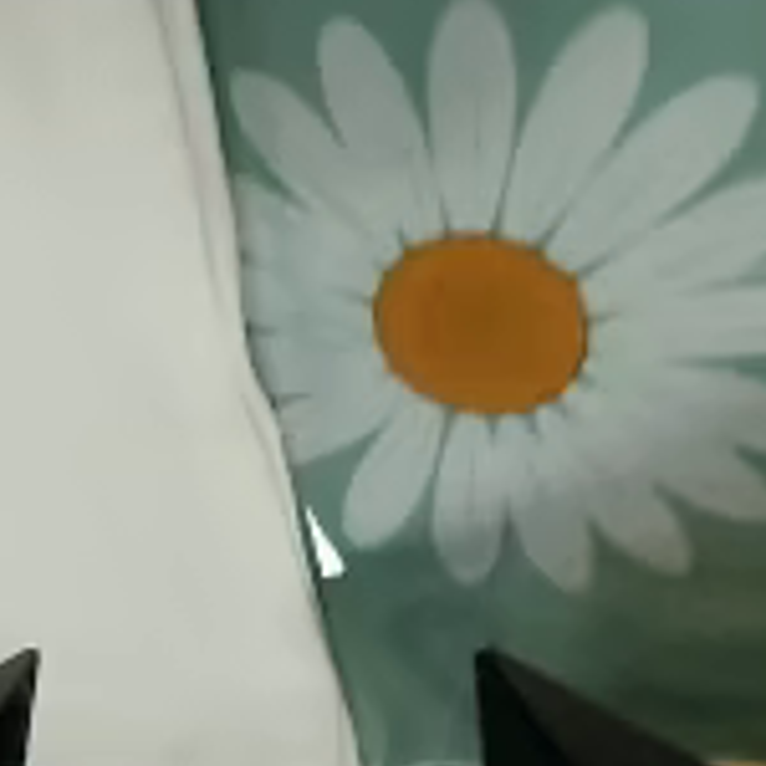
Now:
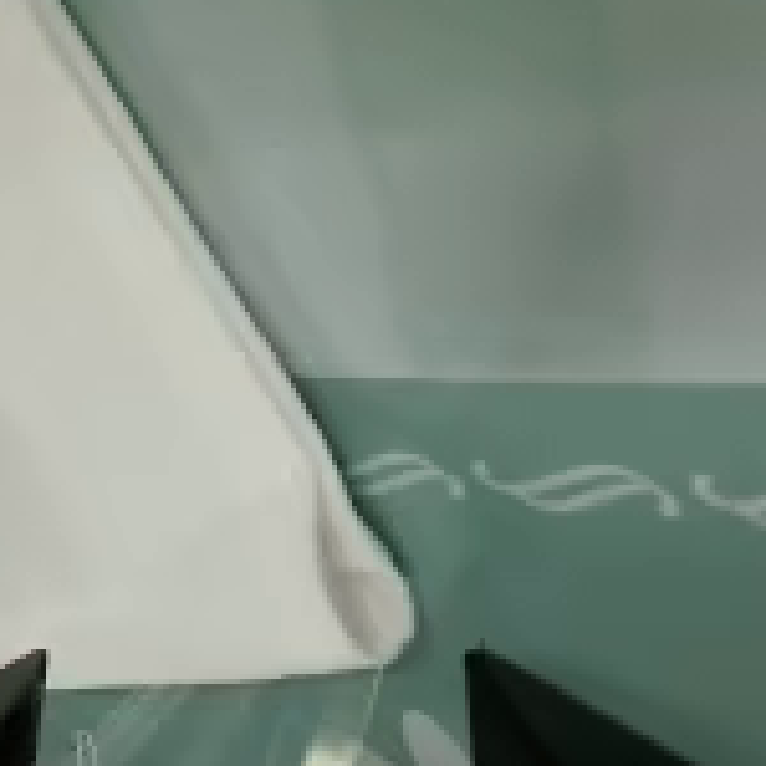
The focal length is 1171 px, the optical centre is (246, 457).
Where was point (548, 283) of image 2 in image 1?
out of view
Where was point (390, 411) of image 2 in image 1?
out of view
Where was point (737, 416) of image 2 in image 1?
out of view
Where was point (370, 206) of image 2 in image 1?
out of view
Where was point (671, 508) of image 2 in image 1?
out of view
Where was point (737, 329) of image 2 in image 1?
out of view
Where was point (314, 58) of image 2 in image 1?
out of view
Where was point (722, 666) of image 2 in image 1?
out of view
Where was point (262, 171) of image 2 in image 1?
out of view
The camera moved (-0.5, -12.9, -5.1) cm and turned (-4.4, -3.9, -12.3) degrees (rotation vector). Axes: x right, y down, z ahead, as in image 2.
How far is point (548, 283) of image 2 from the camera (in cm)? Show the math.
Match in image 1: out of view, so can't triangulate
Depth by eye ~ 17.0 cm
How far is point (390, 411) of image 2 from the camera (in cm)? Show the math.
Match in image 1: out of view, so can't triangulate
Depth by eye ~ 20.0 cm
